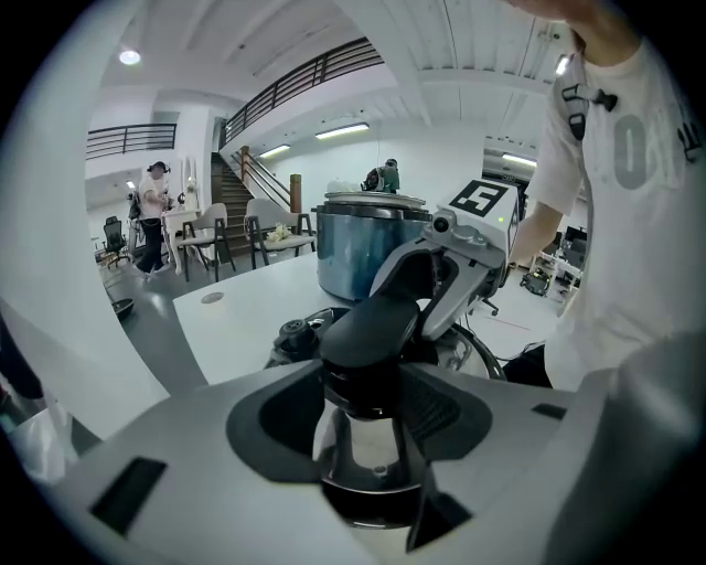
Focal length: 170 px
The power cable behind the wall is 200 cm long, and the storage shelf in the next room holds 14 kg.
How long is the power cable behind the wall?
The power cable behind the wall is 200 cm long.
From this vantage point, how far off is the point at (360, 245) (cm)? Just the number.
28.6
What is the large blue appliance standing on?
A white table
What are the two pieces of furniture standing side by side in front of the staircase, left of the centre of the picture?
They are two chairs with light-coloured backs and dark legs.
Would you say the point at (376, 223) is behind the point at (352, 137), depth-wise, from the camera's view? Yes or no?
No.
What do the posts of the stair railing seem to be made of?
Brown wood
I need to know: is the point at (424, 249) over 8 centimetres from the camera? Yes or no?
Yes.
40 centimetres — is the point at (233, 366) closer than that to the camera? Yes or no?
Yes.
